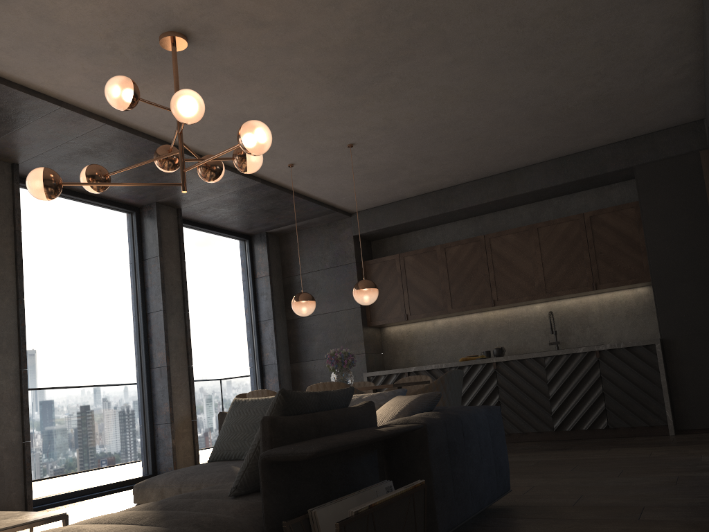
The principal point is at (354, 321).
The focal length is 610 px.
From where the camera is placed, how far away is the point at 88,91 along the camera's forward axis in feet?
14.4

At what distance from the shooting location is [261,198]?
6.93 meters

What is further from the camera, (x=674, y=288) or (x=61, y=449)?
(x=674, y=288)

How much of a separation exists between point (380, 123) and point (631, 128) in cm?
264

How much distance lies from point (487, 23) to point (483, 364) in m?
3.87

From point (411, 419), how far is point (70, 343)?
14.1 ft

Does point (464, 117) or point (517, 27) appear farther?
point (464, 117)

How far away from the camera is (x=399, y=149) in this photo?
6.03 m

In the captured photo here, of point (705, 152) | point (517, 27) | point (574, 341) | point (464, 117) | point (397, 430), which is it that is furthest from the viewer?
point (574, 341)

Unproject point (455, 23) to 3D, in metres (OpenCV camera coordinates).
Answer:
(0.66, -1.95, 4.01)

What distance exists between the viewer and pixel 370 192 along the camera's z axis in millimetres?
7258

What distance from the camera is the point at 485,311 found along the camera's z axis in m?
7.57

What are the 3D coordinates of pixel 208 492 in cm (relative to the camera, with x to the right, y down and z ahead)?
(-61, 72, 256)

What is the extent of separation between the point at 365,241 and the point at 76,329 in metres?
3.89

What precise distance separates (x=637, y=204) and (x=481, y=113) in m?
2.19

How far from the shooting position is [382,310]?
791 cm

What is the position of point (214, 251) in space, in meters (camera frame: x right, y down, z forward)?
(-1.79, -0.91, 7.82)

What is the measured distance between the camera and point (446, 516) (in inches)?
108

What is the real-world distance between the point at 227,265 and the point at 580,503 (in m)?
5.72

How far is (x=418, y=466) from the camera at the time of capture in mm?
2725

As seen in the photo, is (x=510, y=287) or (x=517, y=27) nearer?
(x=517, y=27)

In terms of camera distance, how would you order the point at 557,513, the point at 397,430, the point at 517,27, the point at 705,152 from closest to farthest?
the point at 397,430
the point at 557,513
the point at 517,27
the point at 705,152

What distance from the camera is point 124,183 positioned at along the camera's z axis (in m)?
3.65
